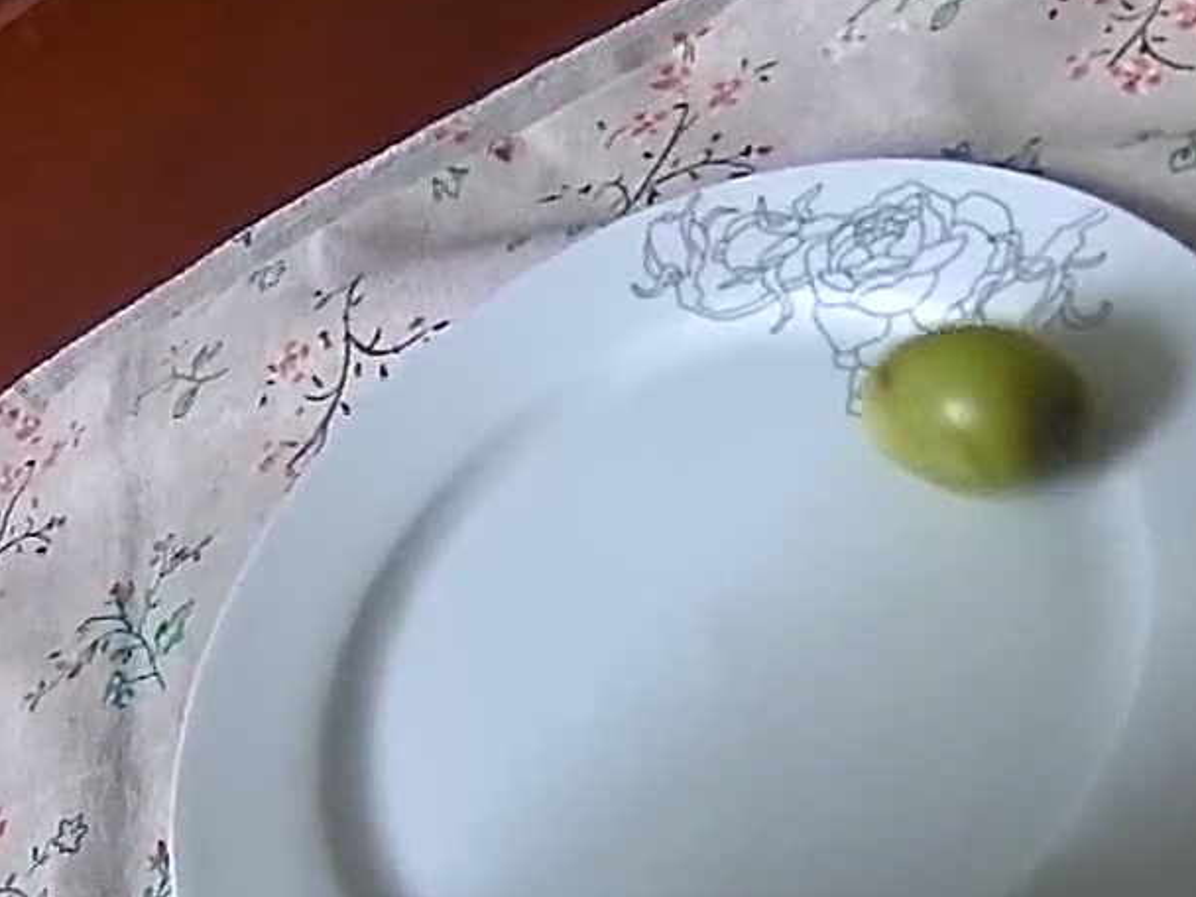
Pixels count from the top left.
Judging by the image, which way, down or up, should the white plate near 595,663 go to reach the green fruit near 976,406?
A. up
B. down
A. up
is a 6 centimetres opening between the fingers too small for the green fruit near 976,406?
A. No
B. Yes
A. No
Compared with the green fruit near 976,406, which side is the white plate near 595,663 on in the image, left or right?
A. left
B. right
A. left
